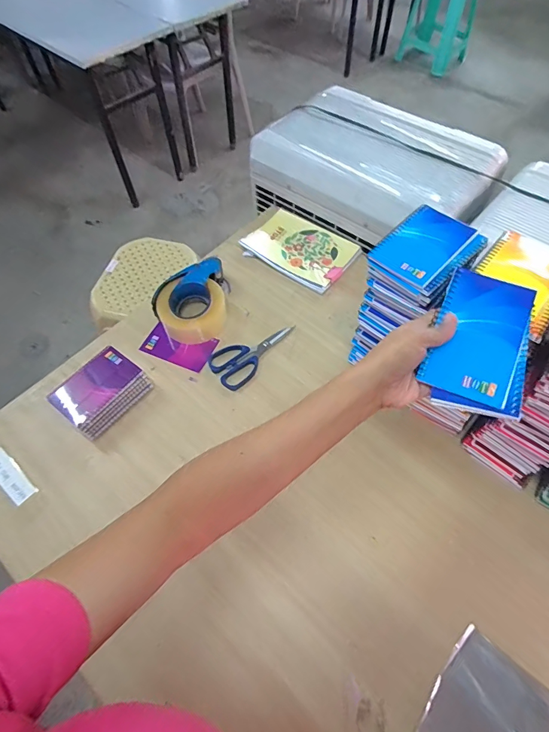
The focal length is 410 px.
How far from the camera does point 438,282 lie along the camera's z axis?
51.6cm

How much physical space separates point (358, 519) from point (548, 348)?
0.362 metres

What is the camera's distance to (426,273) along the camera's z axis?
1.666 ft

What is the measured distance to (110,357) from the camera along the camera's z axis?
2.362ft

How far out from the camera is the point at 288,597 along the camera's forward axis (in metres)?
0.586

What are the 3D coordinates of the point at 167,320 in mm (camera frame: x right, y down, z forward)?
(-210, -90, 797)

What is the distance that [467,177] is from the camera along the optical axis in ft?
2.905

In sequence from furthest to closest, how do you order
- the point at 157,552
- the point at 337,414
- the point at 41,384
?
1. the point at 41,384
2. the point at 337,414
3. the point at 157,552

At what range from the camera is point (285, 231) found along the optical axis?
96.5 centimetres

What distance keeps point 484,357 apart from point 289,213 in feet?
2.365

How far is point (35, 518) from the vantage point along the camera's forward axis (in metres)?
0.640

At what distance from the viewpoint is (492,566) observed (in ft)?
1.921

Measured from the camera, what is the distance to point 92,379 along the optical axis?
2.311 ft

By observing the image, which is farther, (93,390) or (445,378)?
(93,390)

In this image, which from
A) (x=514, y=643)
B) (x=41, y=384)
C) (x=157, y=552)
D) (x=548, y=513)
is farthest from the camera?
(x=41, y=384)

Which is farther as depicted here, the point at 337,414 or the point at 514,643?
the point at 514,643

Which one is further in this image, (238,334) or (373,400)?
(238,334)

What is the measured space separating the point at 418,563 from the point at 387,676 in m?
0.147

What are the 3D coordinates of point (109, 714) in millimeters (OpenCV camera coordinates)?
(-101, 213, 248)

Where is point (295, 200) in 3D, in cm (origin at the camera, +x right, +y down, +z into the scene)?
(5.2, -40.8, 99.7)

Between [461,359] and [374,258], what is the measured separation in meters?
0.198

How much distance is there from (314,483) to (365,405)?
0.972 feet
